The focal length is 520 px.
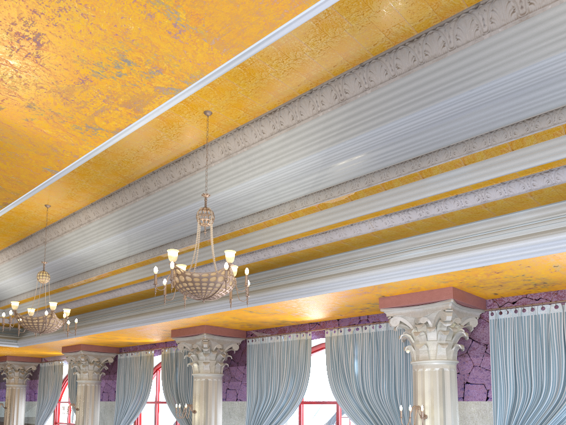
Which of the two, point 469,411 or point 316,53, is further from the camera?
point 469,411

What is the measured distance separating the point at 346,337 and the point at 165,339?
4.92 metres

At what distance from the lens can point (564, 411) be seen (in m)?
5.98

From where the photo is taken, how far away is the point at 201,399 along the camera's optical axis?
940 centimetres

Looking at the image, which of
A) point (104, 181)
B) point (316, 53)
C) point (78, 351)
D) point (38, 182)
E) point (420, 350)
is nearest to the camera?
point (38, 182)

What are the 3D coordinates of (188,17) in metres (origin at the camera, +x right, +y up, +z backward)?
(-0.36, 0.71, -2.23)

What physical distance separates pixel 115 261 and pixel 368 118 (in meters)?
5.57

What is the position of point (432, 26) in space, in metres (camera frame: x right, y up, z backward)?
(1.25, 1.49, -4.91)

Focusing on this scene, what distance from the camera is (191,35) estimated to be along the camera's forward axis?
232 centimetres

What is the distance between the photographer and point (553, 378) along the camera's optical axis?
20.3ft

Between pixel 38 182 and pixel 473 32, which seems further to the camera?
pixel 473 32

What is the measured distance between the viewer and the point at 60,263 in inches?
395

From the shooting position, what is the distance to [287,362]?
29.9 feet

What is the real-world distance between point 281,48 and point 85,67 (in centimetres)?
291

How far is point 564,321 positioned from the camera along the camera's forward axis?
6.34m

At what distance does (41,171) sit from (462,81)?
346 cm

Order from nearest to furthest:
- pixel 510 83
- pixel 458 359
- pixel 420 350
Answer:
1. pixel 510 83
2. pixel 420 350
3. pixel 458 359

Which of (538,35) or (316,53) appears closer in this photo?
(538,35)

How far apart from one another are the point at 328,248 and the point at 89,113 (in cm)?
442

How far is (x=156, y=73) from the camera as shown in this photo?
2.55m

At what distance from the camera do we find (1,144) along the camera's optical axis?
10.3ft

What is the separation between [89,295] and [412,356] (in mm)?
6487

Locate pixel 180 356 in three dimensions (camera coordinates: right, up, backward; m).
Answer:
(-2.29, -3.13, -11.26)
